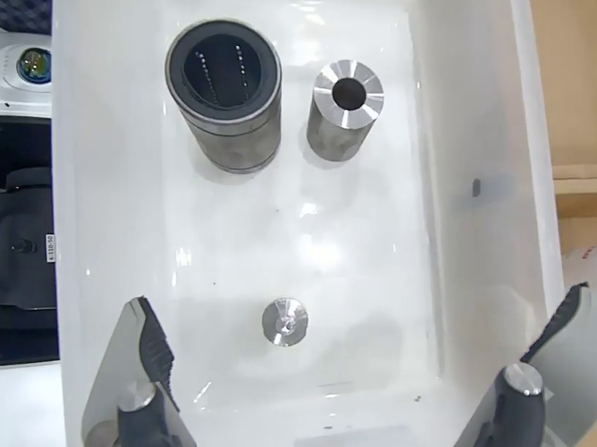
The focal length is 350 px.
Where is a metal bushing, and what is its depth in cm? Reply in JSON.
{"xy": [222, 68], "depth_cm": 17.0}
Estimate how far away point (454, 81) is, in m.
0.199
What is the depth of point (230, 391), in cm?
21.3
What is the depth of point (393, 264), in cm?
23.5
